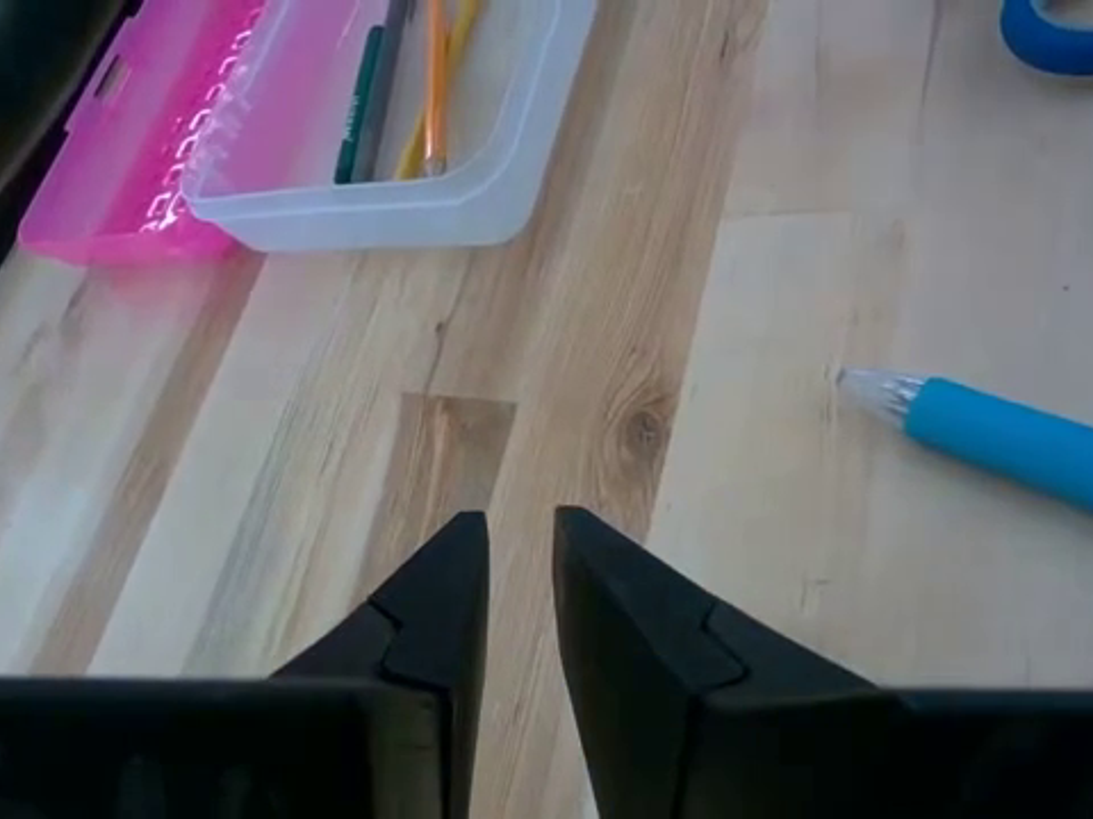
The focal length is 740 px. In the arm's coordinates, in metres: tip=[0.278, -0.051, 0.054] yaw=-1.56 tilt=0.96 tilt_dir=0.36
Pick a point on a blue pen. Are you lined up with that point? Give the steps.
Blue pen: at (1057, 456)
Where the gripper would land if lowered straight down: (639, 643)
Error right in the image ≈ 0.082 m
Error up in the image ≈ 0.020 m
Image right, in the arm's axes = (cos(yaw), sin(yaw)) = (cos(-1.56), sin(-1.56)) = (0.011, -1.000)
Image up, in the arm's axes = (-sin(yaw), cos(yaw)) = (1.000, 0.011)
Move = error right × image right + error up × image up = 0.082 × (0.011, -1.000) + 0.020 × (1.000, 0.011) = (0.021, -0.082) m
Target = tip + move = (0.278, -0.051) + (0.021, -0.082) = (0.299, -0.133) m
Length of the move = √(0.021² + (-0.082)²) = 0.085 m
Lined up (within 0.02 m)? 0.085 ≥ 0.02, so no
